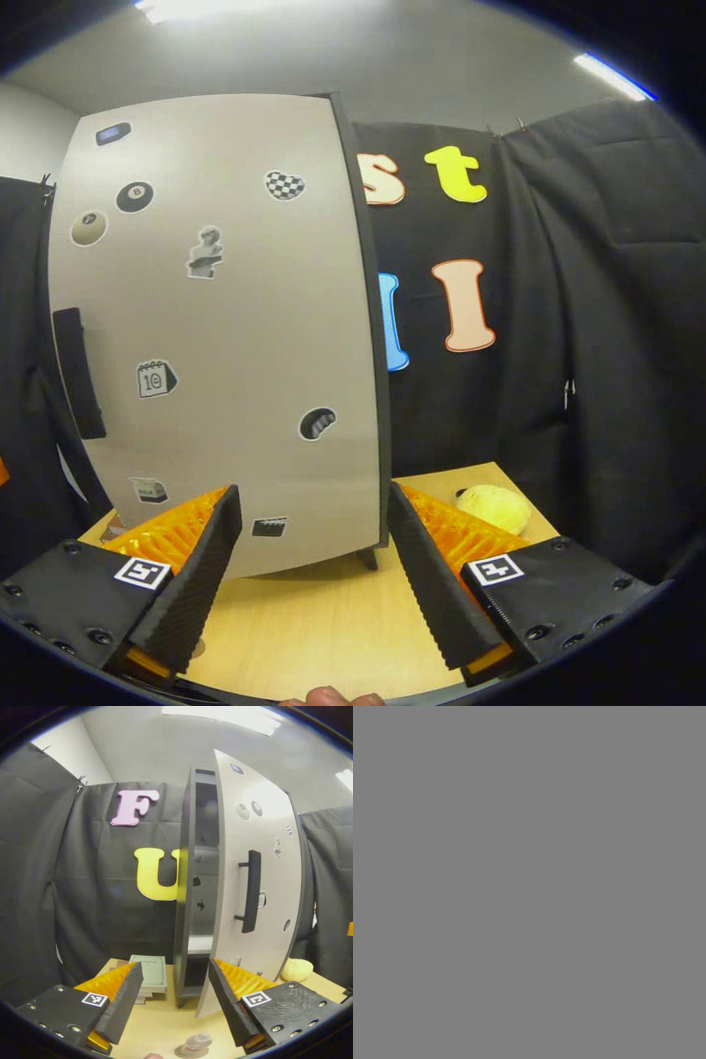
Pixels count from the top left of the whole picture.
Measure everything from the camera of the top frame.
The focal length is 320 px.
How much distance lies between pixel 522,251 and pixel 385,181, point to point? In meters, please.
approx. 0.495 meters

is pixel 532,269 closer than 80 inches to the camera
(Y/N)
Y

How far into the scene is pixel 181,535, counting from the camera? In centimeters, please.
approx. 8.2 centimeters

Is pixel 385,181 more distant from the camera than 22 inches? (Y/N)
Y

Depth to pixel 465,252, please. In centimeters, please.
approx. 87.8 centimeters

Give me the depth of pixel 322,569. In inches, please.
approx. 19.7 inches

